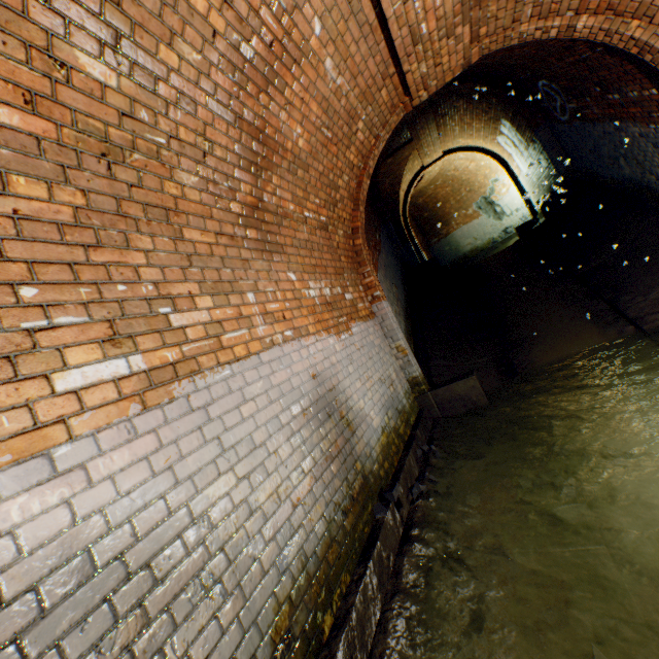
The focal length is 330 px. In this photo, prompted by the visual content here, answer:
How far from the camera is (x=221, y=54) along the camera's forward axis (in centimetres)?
226

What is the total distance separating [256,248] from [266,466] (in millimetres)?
1756

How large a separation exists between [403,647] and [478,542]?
3.53 ft

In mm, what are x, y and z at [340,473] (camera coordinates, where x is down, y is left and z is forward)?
(1148, -86, 2633)

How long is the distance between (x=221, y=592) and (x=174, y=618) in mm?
233

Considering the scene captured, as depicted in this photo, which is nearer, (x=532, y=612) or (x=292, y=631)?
(x=292, y=631)

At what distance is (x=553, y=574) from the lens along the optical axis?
2.21 meters

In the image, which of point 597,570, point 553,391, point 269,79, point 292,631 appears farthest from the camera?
point 553,391

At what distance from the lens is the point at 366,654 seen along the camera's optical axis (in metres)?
1.89

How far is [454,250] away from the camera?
18031mm

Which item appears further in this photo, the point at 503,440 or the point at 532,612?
the point at 503,440

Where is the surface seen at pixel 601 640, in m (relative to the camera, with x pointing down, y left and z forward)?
(1.65, -1.44, 1.75)

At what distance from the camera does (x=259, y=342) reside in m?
2.46

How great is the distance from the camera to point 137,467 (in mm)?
1401

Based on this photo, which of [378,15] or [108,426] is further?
[378,15]

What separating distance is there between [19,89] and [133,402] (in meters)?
1.40

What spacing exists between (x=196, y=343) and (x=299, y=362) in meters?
1.03

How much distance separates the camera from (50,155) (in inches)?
58.3

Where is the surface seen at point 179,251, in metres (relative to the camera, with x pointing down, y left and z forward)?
(-0.49, 0.94, 2.06)

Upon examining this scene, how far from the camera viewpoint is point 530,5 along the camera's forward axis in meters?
3.73

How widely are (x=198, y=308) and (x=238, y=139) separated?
149 cm

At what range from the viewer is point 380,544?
8.14 feet

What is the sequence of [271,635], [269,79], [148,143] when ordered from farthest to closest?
[269,79]
[148,143]
[271,635]
